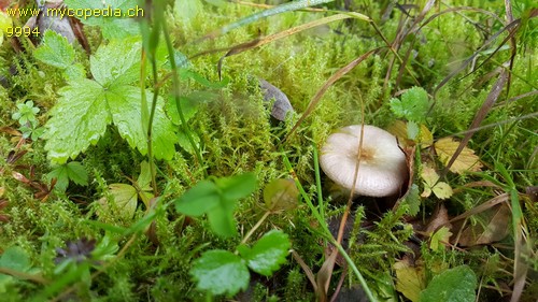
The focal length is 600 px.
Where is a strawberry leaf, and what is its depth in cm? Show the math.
Pixel: (221, 272)
Opposite edges: (192, 268), (250, 277)
Apparent size = sqrt((250 - 192)**2 + (277 - 268)**2) = 59 px
Physical size ~ 2.4 cm
Distance from the camera = focal length * physical size / apparent size = 600 * 2.4 / 59 = 24.4 cm
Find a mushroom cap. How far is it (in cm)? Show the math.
Pixel: (372, 160)
Opposite edges: (323, 146), (407, 176)
Apparent size = sqrt((407 - 323)**2 + (176 - 146)**2) = 89 px
Physical size ~ 4.8 cm
Distance from the camera = focal length * physical size / apparent size = 600 * 4.8 / 89 = 32.4 cm
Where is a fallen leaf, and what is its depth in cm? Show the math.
Pixel: (487, 227)
Opposite edges: (458, 244), (510, 212)
Apparent size = sqrt((510 - 458)**2 + (244 - 212)**2) = 61 px
Physical size ~ 3.2 cm
Distance from the camera = focal length * physical size / apparent size = 600 * 3.2 / 61 = 31.5 cm
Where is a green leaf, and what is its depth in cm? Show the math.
Pixel: (76, 120)
Opposite edges: (54, 161), (96, 83)
Apparent size = sqrt((96 - 54)**2 + (161 - 83)**2) = 89 px
Physical size ~ 4.4 cm
Distance from the camera = focal length * physical size / apparent size = 600 * 4.4 / 89 = 29.7 cm
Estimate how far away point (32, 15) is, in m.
0.395
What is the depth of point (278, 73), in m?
0.384
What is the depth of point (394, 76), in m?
0.389
